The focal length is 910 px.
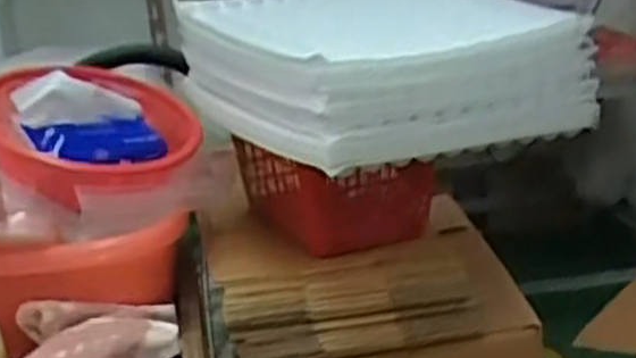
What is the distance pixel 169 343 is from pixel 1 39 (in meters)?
0.883

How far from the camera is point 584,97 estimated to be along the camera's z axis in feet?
2.873

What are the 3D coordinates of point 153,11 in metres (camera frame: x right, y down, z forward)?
(-0.236, -0.241, 1.341)

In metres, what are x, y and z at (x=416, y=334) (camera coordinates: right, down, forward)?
(0.098, 0.156, 0.898)

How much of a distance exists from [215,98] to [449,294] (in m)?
0.303

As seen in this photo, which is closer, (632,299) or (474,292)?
(474,292)

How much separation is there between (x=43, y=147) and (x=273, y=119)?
276 millimetres

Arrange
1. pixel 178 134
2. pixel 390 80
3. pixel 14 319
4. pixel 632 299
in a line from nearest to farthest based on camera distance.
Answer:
1. pixel 390 80
2. pixel 14 319
3. pixel 178 134
4. pixel 632 299

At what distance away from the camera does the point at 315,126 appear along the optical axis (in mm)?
767

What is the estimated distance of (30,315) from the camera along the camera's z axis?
2.864 feet

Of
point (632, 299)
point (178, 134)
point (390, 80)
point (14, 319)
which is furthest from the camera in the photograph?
point (632, 299)

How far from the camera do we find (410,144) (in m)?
0.793

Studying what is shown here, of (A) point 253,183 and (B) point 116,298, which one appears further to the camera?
(A) point 253,183

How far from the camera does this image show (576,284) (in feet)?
6.732

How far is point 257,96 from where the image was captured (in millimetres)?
822

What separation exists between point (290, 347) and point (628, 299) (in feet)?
3.054

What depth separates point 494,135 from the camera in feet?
2.740

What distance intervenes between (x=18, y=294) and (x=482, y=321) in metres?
0.449

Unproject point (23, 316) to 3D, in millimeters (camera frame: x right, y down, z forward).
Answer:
(-278, 130, 874)

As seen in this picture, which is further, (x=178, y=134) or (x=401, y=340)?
(x=178, y=134)

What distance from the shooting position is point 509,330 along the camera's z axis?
0.915 meters

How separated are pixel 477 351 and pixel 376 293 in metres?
0.125

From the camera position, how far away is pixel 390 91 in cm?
78.9
